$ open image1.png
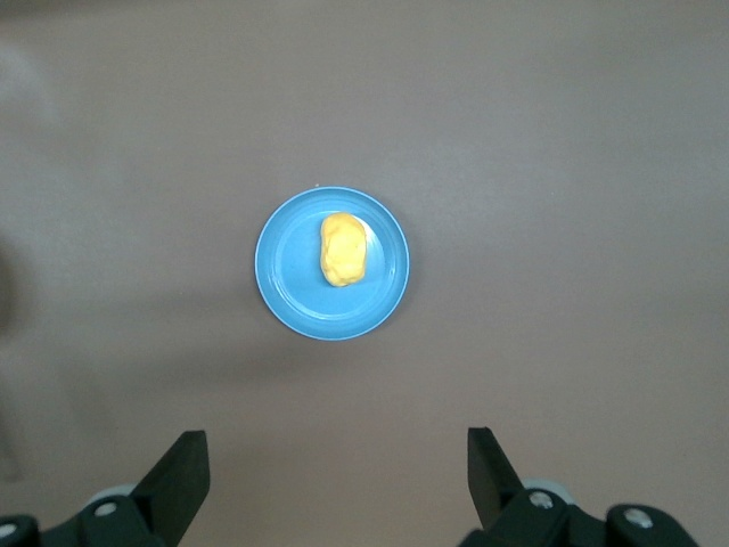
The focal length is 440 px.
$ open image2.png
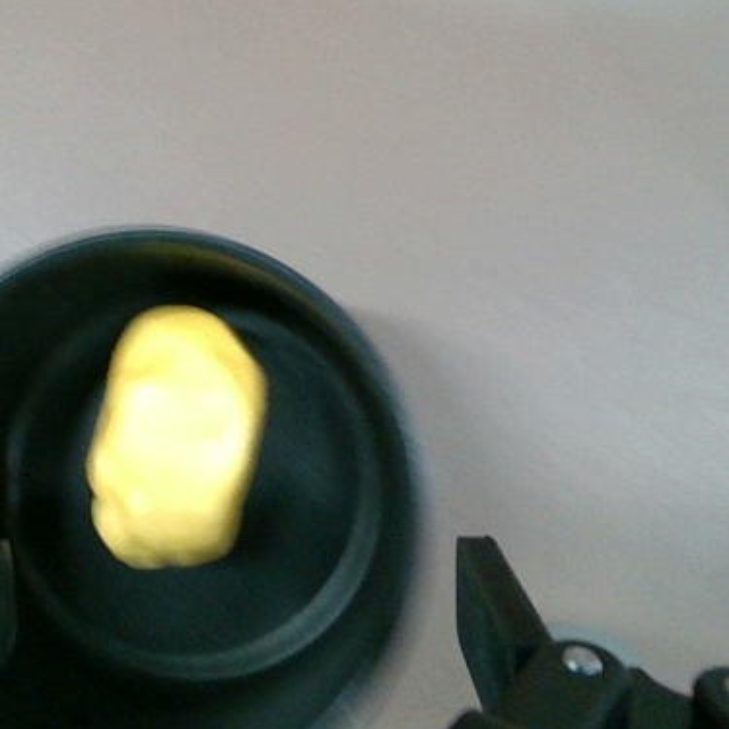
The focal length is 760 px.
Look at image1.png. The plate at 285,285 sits 428 millimeters from the gripper's fingertips.
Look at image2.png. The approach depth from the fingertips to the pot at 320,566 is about 115 millimeters.
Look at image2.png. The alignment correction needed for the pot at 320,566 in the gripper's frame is 25 millimeters to the right and 64 millimeters down.
